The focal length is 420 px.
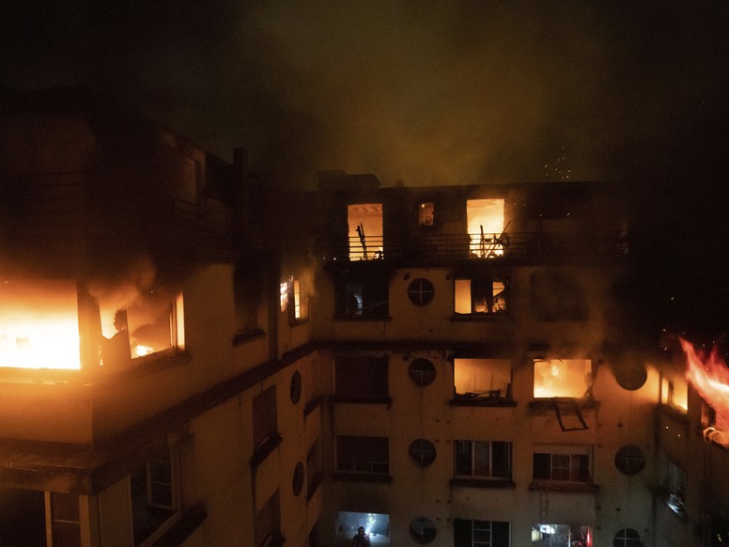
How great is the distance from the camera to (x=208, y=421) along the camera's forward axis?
809 centimetres

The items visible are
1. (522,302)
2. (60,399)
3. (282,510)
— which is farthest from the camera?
(522,302)

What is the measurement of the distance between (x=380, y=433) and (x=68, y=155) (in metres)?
13.0

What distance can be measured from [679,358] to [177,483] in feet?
46.3

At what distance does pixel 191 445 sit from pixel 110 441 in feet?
6.37

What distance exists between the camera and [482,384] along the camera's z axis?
51.7 feet

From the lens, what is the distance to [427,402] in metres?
15.2

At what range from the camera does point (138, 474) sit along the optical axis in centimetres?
781

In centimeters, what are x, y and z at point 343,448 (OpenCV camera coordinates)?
(-81, 666, 1579)

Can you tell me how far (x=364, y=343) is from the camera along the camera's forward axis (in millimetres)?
15455

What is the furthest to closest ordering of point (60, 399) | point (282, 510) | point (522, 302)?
point (522, 302), point (282, 510), point (60, 399)

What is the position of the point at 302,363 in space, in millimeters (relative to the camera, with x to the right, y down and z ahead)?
(-2097, 3005, 13892)

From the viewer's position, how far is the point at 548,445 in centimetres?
1483

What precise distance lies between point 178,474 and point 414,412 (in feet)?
31.1

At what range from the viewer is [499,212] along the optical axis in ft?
54.6

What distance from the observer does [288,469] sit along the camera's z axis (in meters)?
12.2

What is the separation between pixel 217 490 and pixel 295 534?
18.1 ft

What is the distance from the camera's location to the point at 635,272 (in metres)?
13.8

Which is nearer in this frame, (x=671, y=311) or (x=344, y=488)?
(x=671, y=311)

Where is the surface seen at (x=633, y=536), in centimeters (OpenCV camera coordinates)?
(933, 911, 1456)

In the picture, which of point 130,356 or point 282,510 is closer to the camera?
point 130,356

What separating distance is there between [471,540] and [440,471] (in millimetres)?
2874
